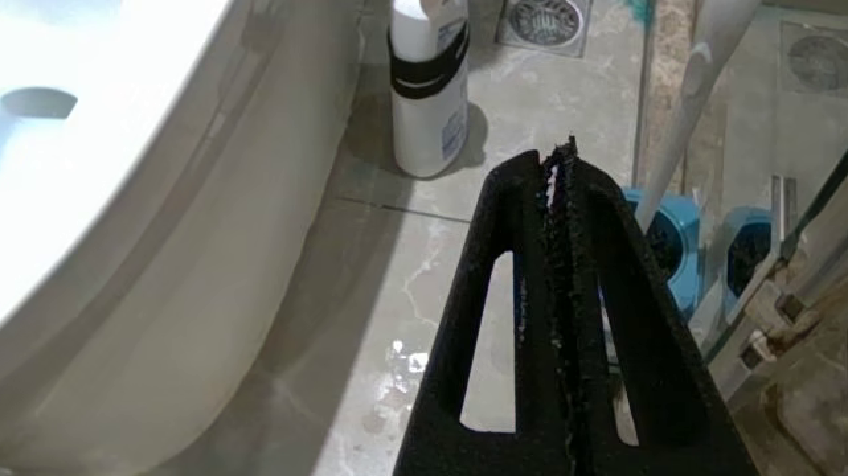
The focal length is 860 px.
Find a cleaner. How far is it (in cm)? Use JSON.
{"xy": [427, 61], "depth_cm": 70.6}
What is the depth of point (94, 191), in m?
0.379
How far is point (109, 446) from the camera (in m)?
0.648
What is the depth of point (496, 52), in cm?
93.9
